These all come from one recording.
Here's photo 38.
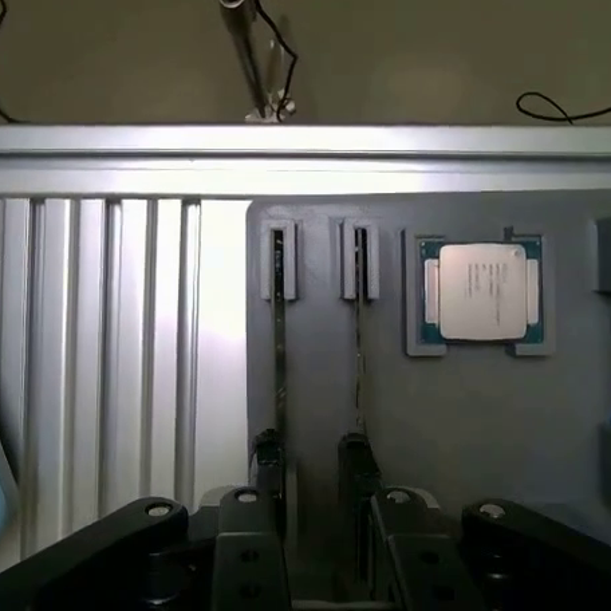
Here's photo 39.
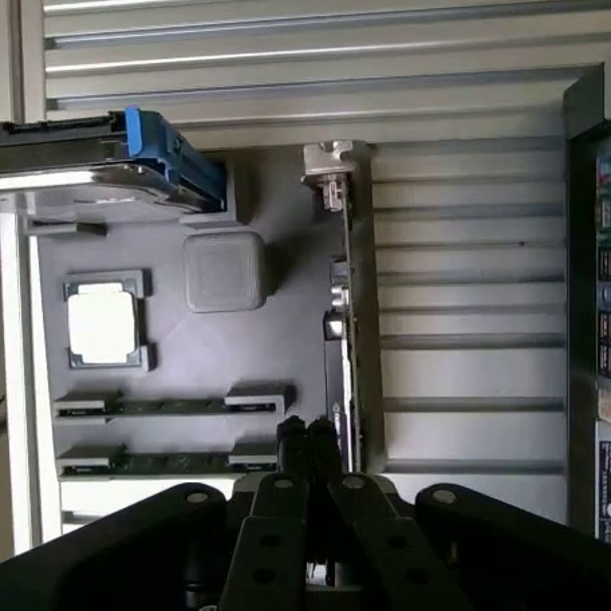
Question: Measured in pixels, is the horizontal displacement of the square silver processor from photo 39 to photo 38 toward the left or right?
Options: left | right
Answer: right

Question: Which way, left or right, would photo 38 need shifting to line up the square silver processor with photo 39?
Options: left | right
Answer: left

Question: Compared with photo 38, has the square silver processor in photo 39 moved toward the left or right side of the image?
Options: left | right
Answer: left

